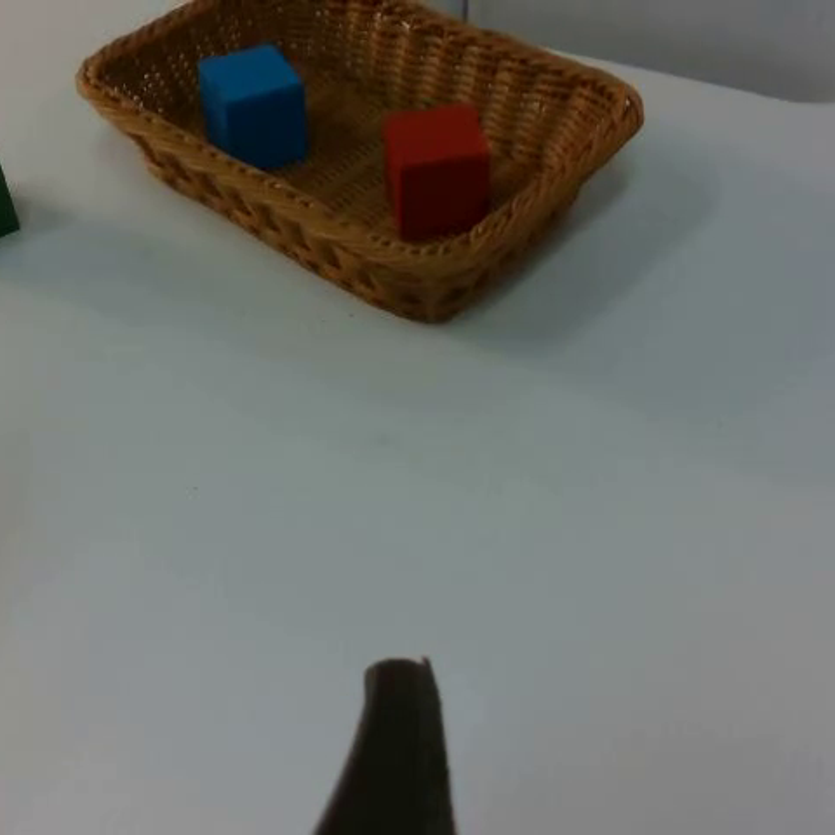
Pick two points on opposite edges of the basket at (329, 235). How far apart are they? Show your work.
Real size ≈ 29.1 cm
Opposite edges: (108, 44), (561, 216)
Size in the image = √((561 - 108)² + (216 - 44)²) = 485 px
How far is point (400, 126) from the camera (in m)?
0.575
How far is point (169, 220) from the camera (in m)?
0.637
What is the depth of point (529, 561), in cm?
46.1
